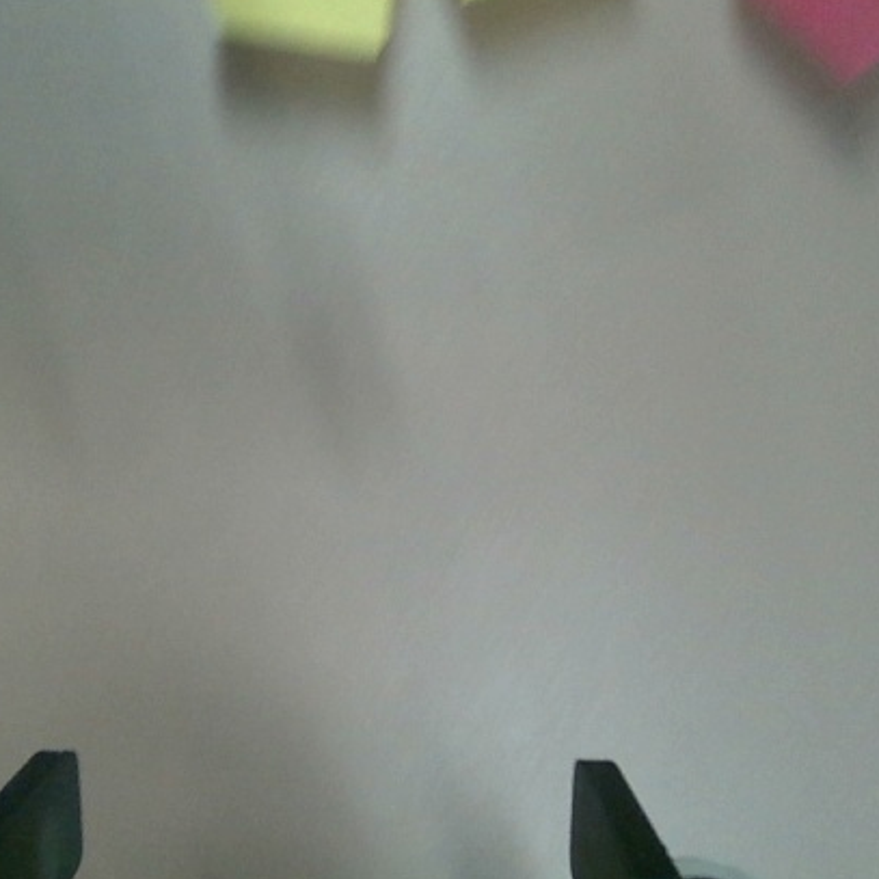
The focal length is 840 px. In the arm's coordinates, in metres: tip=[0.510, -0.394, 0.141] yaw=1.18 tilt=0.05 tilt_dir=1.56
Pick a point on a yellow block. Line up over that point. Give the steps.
Yellow block: pixel (327, 7)
Spot straight below the gripper: (334, 627)
Error right in the image ≈ 0.003 m
Error up in the image ≈ 0.207 m
Image right, in the arm's axes = (cos(yaw), sin(yaw)) = (cos(1.18), sin(1.18)) = (0.381, 0.925)
Image up, in the arm's axes = (-sin(yaw), cos(yaw)) = (-0.925, 0.381)
Move = error right · image right + error up · image up = 0.003 · (0.381, 0.925) + 0.207 · (-0.925, 0.381) = (-0.190, 0.082) m
New position = tip + move = (0.510, -0.394) + (-0.190, 0.082) = (0.320, -0.312) m
Distance to move = √((-0.190)² + 0.082²) = 0.207 m
Lined up before the move (within 0.02 m)? 0.207 ≥ 0.02, so no
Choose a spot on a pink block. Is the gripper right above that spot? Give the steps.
Pink block: pixel (852, 11)
Spot straight below the gripper: (334, 627)
Error right in the image ≈ 0.174 m
Error up in the image ≈ 0.205 m
Image right, in the arm's axes = (cos(yaw), sin(yaw)) = (cos(1.18), sin(1.18)) = (0.381, 0.925)
Image up, in the arm's axes = (-sin(yaw), cos(yaw)) = (-0.925, 0.381)
Move = error right · image right + error up · image up = 0.174 · (0.381, 0.925) + 0.205 · (-0.925, 0.381) = (-0.123, 0.239) m
New position = tip + move = (0.510, -0.394) + (-0.123, 0.239) = (0.387, -0.155) m
Distance to move = √((-0.123)² + 0.239²) = 0.269 m
Lined up (within 0.02 m)? 0.269 ≥ 0.02, so no
